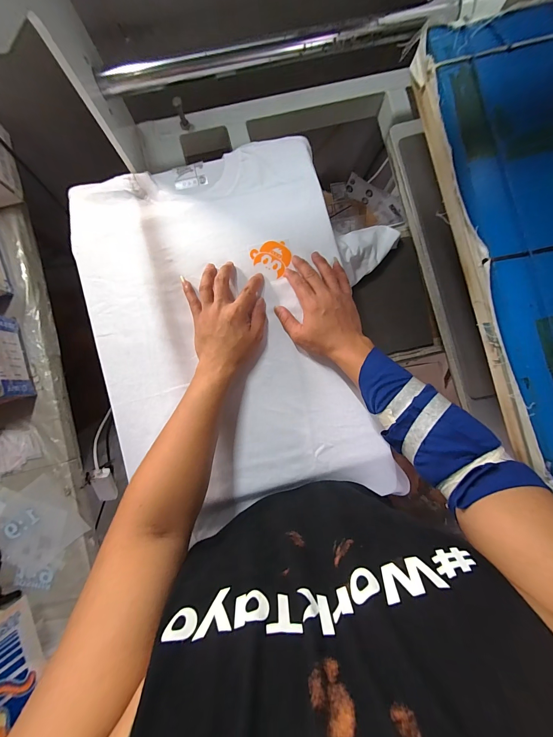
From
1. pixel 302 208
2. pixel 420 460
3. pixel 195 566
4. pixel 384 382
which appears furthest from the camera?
pixel 302 208

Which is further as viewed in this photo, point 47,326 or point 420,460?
point 47,326

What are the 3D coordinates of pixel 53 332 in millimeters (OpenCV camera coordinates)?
(-466, -75, 607)

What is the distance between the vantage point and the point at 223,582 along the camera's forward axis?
0.768ft

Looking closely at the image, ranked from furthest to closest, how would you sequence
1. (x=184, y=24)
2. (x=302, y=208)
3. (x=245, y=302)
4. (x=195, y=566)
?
(x=184, y=24) > (x=302, y=208) > (x=245, y=302) > (x=195, y=566)

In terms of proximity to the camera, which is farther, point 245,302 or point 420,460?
point 245,302

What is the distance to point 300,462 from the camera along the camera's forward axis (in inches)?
17.57

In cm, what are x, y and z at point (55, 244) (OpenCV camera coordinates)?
(-50.5, -28.3, 66.4)

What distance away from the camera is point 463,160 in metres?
0.356

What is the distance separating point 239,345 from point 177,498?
8.03 inches

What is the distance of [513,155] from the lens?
0.351 meters

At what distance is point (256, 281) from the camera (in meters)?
0.438

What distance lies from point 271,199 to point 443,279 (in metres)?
0.310

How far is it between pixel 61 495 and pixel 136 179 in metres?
0.592

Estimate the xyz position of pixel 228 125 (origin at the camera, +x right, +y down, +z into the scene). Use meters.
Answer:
(-0.098, -0.500, 0.599)

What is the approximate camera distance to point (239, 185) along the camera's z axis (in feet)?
1.565

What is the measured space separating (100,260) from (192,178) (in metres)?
0.199

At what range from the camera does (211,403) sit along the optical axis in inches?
14.89

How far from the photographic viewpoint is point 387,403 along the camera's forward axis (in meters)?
0.367

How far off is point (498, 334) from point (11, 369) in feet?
2.538

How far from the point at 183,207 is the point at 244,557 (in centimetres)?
48.9

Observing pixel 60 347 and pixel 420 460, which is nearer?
pixel 420 460

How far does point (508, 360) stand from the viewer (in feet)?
1.160
